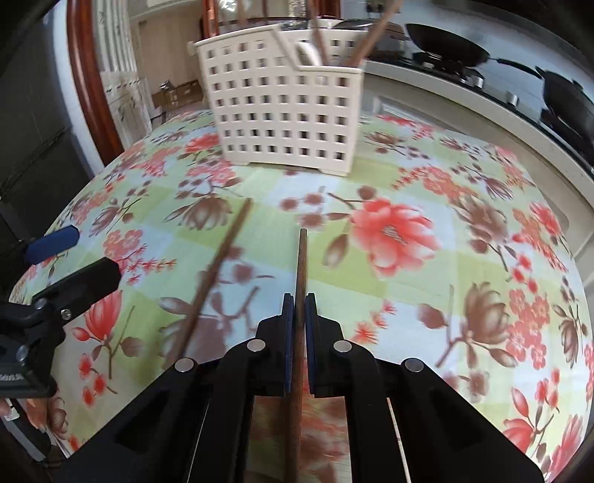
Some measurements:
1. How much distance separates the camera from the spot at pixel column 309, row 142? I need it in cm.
Roughly 19.9 centimetres from the viewpoint.
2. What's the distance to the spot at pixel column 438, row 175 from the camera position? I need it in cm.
22.4 centimetres from the camera.
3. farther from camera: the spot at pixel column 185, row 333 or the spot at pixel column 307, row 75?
The spot at pixel column 307, row 75 is the farther one.
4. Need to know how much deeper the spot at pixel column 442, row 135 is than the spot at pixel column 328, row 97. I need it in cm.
Around 15.3 centimetres deeper.
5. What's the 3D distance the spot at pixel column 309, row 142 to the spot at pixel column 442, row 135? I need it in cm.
Around 28.7 centimetres.
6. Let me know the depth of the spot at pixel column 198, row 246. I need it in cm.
Looks like 16.9 centimetres.
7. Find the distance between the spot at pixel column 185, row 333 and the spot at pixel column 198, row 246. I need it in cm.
My estimate is 7.1 centimetres.
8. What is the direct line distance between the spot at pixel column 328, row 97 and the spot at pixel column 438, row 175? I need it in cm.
Somewhere around 15.8 centimetres.
